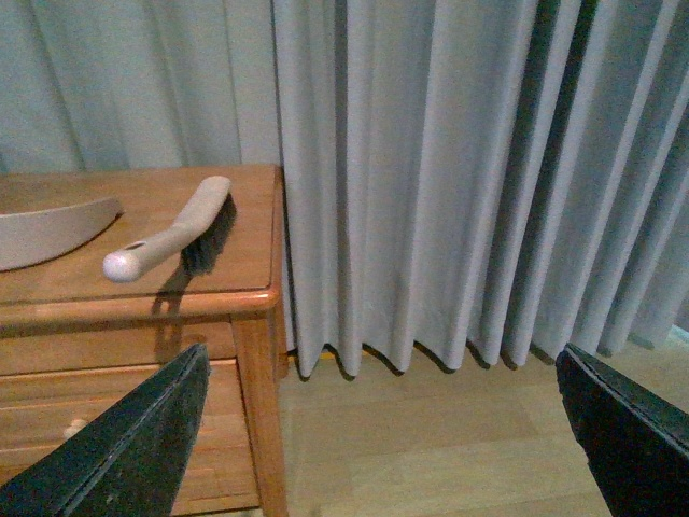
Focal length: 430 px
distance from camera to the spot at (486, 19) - 71 centimeters
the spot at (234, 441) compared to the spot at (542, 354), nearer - the spot at (234, 441)
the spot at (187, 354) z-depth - 9 centimeters
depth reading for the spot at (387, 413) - 94 centimeters
